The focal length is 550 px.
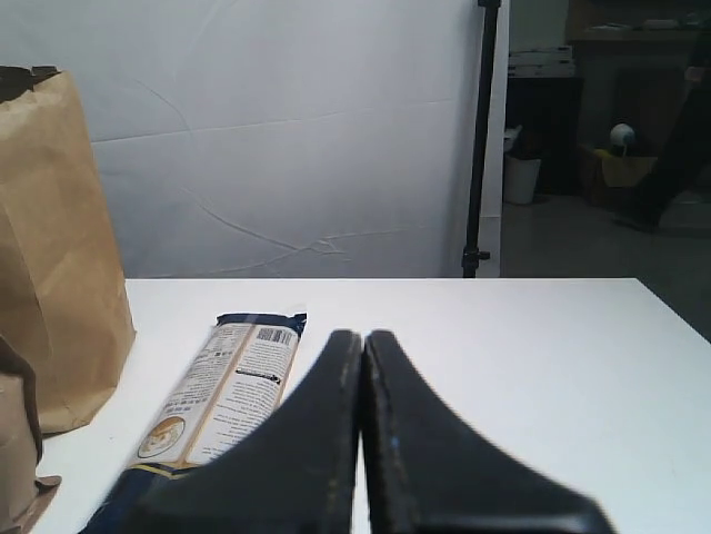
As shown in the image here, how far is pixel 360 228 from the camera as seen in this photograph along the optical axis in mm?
959

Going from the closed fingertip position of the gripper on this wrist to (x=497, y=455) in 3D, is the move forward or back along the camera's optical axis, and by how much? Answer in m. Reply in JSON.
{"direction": "back", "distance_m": 0.051}

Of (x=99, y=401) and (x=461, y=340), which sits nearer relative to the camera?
(x=99, y=401)

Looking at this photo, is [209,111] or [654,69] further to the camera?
[654,69]

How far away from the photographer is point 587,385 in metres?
0.49

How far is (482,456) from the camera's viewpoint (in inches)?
2.68

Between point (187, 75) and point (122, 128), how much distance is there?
0.453ft

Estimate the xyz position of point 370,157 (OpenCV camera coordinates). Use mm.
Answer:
(28, -147, 917)

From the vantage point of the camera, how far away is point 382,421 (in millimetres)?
80

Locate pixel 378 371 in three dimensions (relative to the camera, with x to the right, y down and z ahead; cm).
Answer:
(0.4, 2.2, 9.6)

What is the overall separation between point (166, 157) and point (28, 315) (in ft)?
1.82

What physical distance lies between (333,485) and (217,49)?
0.88 meters

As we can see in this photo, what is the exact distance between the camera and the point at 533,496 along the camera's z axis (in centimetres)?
5.7

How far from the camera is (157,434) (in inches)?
16.13

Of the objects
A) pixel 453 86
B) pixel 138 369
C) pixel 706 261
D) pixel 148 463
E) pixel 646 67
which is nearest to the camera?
pixel 148 463

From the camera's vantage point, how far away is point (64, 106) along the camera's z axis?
441 millimetres

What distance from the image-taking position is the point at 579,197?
3675 millimetres

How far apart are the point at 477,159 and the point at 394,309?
1.203ft

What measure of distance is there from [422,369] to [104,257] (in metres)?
0.31

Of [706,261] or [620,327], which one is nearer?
[620,327]

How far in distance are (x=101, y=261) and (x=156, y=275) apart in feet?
1.64

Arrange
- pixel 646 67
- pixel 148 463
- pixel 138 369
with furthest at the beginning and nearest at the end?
pixel 646 67, pixel 138 369, pixel 148 463

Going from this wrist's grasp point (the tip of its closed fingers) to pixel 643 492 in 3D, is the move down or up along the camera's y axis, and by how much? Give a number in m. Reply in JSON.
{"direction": "down", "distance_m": 0.136}

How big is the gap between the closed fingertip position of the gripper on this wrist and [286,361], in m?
0.41

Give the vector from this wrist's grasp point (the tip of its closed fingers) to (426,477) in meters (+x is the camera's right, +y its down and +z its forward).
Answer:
(0.006, -0.008, -0.059)

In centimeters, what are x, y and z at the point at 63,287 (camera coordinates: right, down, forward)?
(-22.5, 3.3, 42.8)

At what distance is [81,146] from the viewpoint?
0.47 m
